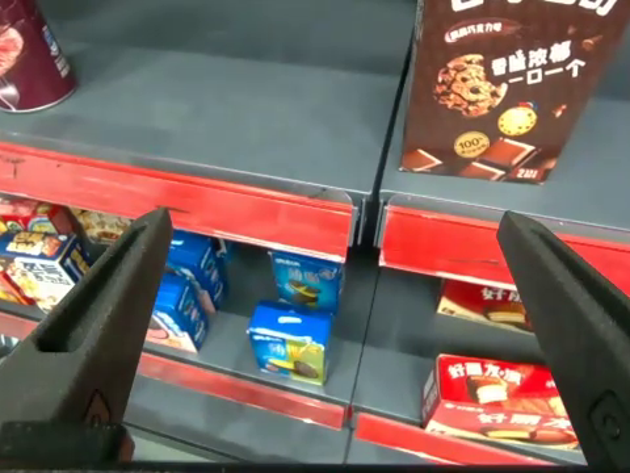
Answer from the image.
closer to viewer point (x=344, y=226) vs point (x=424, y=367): point (x=344, y=226)
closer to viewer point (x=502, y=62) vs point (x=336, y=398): point (x=502, y=62)
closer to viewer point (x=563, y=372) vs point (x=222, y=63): point (x=563, y=372)
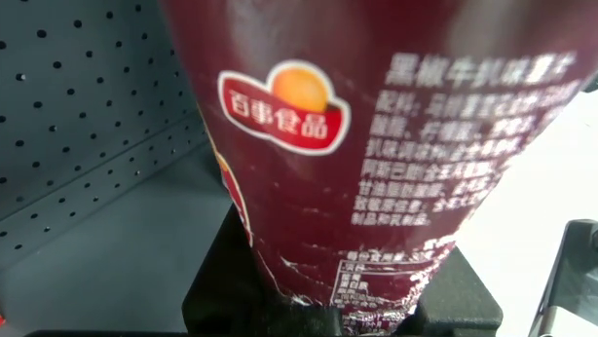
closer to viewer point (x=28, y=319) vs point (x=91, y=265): point (x=28, y=319)
